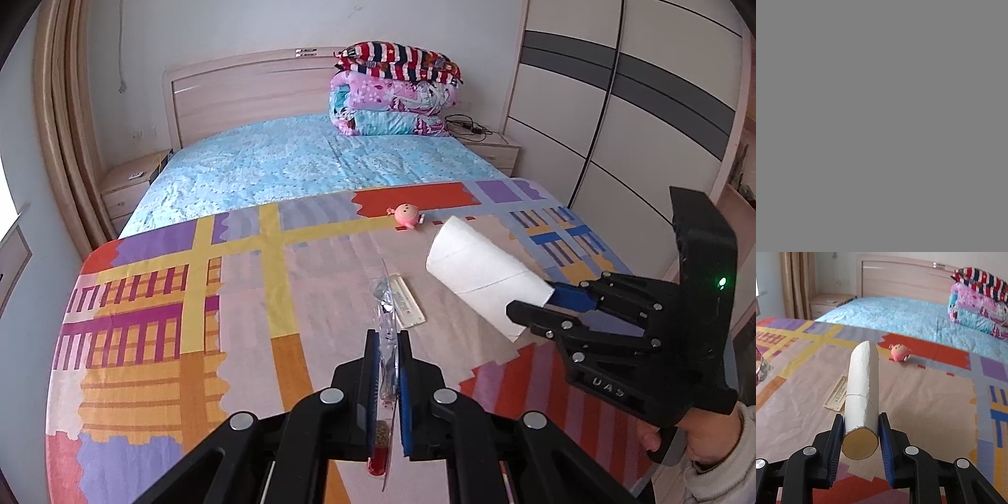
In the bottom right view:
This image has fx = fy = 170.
How wide is the small pink toy at (898, 352) from the gripper's point of view? Answer in a sentence.
=> A gripper closing on the small pink toy at (898, 352) needs an opening of about 3.3 cm.
Give me the width of the white cardboard tube at (862, 381), please. Answer in a sentence.
=> From the image, the width of the white cardboard tube at (862, 381) is estimated at 2.3 cm.
Estimate how far from the lens the nightstand at (828, 303) is. Tell me briefly.
=> The nightstand at (828, 303) sits 163.8 cm from the camera.
How far away does the flat cream paper strip at (837, 395) sit from the point where this was shot? Answer in a sentence.
=> From the viewpoint of this photo, the flat cream paper strip at (837, 395) is 22.4 cm away.
